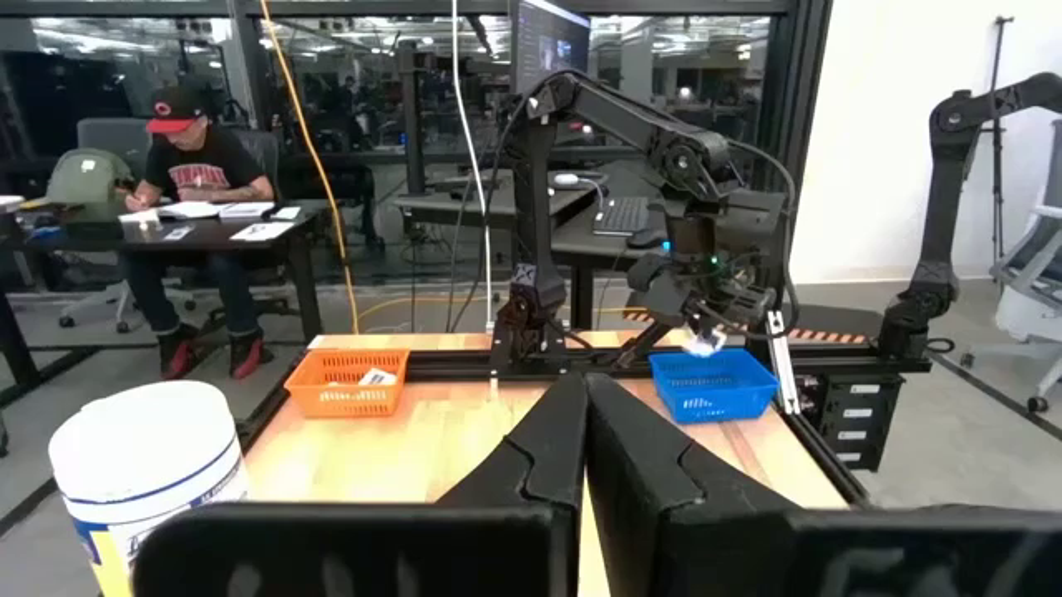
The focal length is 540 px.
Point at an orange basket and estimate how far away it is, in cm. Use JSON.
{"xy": [322, 387], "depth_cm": 73.0}
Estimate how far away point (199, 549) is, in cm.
3.5
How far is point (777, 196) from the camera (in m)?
0.56
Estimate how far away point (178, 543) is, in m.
0.04
